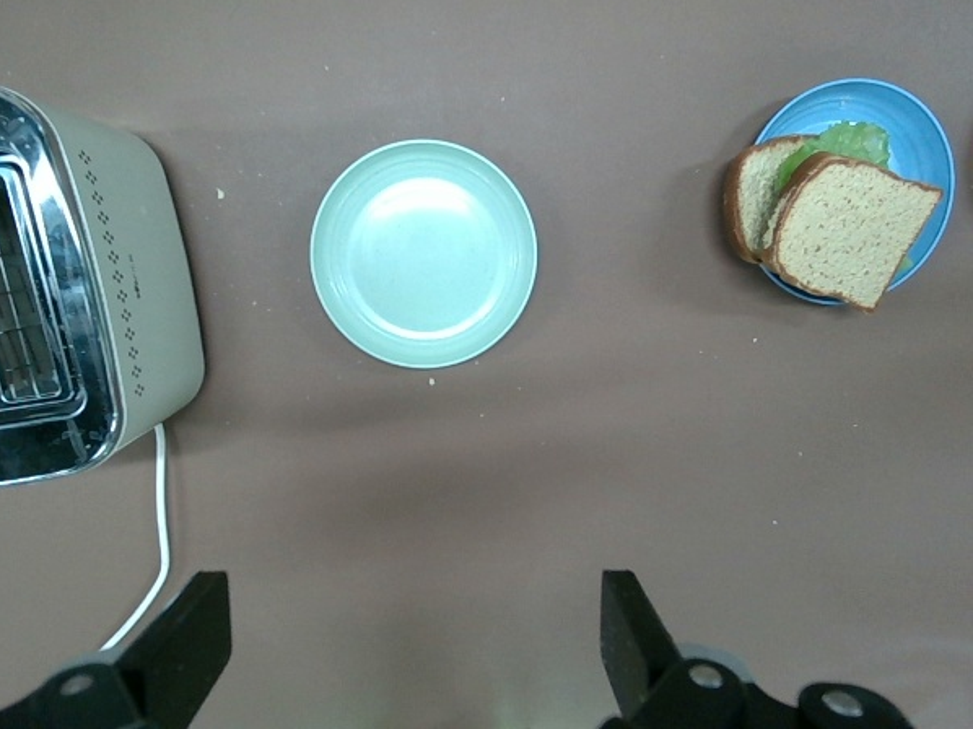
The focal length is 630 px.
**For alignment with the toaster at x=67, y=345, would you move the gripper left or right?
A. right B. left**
B

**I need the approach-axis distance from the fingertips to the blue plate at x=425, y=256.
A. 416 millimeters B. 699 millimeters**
A

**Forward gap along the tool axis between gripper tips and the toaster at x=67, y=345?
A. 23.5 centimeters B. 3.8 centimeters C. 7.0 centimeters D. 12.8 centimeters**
A

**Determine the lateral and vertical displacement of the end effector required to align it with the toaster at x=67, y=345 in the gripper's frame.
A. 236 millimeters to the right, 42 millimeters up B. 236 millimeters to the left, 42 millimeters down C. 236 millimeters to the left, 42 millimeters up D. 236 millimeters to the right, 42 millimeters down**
C

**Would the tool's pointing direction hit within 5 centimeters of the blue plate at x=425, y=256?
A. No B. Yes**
A

